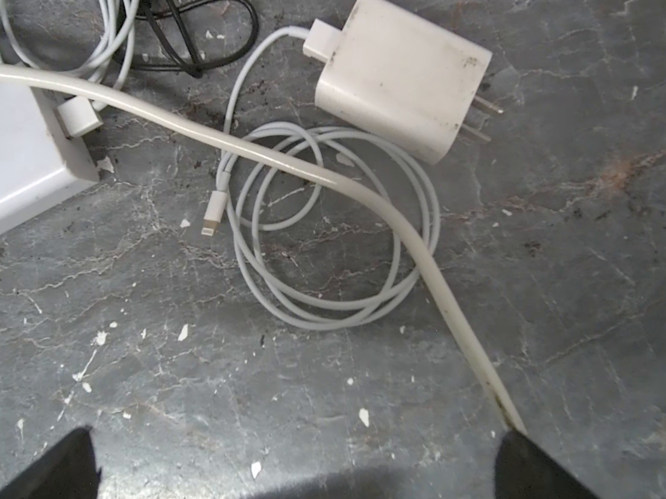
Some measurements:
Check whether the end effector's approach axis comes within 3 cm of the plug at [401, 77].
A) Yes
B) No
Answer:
B
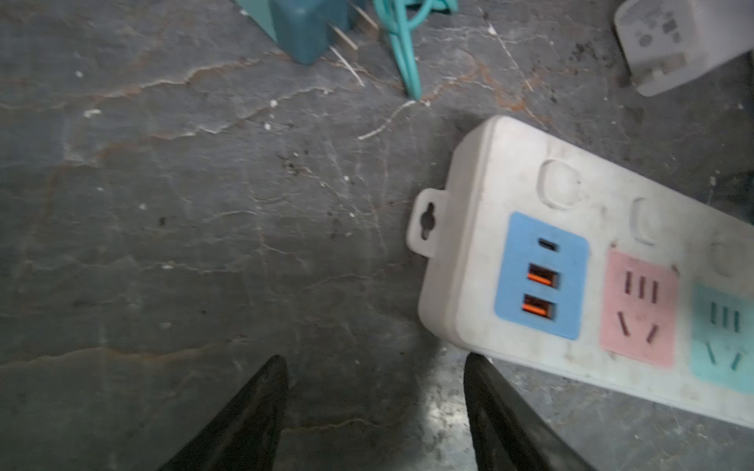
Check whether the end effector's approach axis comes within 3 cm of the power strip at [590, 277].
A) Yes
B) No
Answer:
B
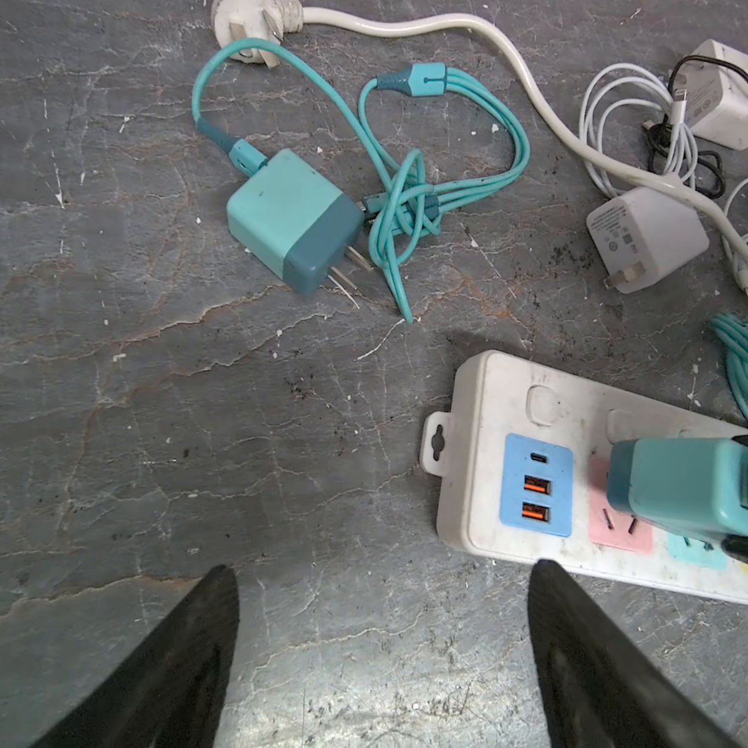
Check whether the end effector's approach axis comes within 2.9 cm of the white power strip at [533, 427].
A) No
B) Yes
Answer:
A
